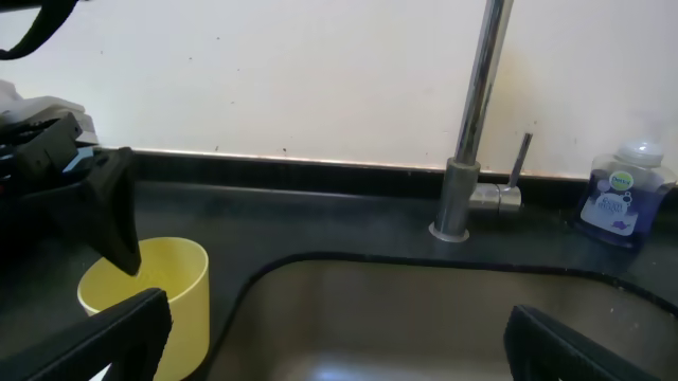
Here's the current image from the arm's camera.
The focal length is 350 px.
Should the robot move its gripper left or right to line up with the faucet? right
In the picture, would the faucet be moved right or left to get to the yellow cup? left
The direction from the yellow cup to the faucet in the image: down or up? up
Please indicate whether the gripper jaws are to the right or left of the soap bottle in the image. left
